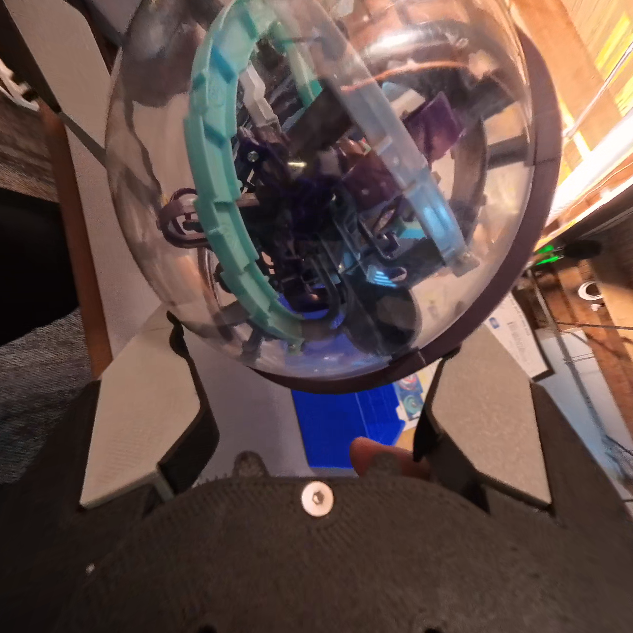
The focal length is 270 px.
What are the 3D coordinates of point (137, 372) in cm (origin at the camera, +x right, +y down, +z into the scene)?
(-5.5, 1.7, 8.2)

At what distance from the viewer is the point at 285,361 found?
0.093m

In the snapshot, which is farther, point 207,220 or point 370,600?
point 207,220

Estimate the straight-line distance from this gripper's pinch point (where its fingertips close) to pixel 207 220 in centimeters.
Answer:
8.8

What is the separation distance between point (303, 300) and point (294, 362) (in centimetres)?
2.4

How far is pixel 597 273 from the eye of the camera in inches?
158.23

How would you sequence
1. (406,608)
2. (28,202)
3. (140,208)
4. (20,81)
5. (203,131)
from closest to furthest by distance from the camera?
(406,608), (203,131), (140,208), (28,202), (20,81)

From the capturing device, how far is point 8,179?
0.812 meters

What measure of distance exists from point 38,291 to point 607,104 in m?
5.185

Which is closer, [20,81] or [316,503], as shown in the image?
[316,503]

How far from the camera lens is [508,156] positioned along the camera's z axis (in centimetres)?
6.9

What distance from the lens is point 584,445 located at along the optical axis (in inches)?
2.49

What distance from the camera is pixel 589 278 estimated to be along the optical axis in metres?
4.797

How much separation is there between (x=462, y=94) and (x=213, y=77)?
0.199ft

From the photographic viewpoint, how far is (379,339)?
8.4 centimetres

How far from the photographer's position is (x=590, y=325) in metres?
4.471

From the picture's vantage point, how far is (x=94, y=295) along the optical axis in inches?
8.34

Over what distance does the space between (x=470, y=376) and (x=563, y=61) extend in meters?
5.317

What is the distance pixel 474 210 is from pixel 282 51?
0.204ft

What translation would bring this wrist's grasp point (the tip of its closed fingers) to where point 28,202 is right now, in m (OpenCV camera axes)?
(-0.386, -0.139, 0.204)

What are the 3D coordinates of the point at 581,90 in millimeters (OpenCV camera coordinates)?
(3140, -2679, 3148)

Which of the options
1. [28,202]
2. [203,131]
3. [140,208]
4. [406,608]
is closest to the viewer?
[406,608]

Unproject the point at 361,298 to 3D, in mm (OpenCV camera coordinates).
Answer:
(13, -5, 79)

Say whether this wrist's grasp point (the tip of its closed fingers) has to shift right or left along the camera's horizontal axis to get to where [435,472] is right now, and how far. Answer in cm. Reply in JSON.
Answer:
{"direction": "right", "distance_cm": 3.2}

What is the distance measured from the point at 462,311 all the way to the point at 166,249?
0.307 feet

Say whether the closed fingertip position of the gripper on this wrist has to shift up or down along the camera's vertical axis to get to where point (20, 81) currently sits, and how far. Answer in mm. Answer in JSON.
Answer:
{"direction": "up", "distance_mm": 765}
